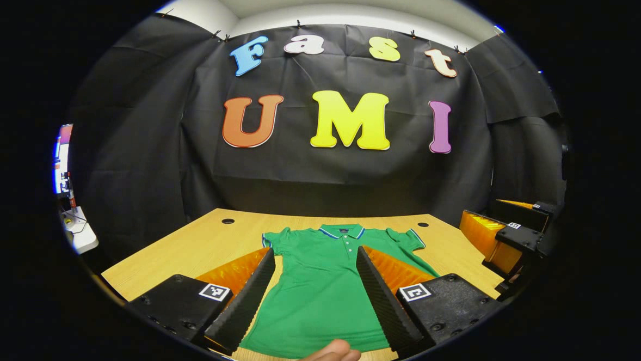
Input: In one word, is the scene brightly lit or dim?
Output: Bright
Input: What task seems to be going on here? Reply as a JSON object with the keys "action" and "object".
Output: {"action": "handling or folding", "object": "garment"}
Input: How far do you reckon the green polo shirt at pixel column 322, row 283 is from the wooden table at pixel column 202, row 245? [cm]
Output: 36.3
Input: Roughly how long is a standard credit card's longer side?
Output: About 8.5 centimetres
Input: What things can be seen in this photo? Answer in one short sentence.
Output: A green polo shirt on a wooden table, gripper jaws with black and orange parts, part of a hand, and colourful letters on a black cloth backdrop.
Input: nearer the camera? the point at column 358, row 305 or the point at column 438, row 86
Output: point at column 358, row 305
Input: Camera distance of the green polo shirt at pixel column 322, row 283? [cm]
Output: 31.3
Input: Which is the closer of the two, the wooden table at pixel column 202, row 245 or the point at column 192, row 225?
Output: wooden table at pixel column 202, row 245
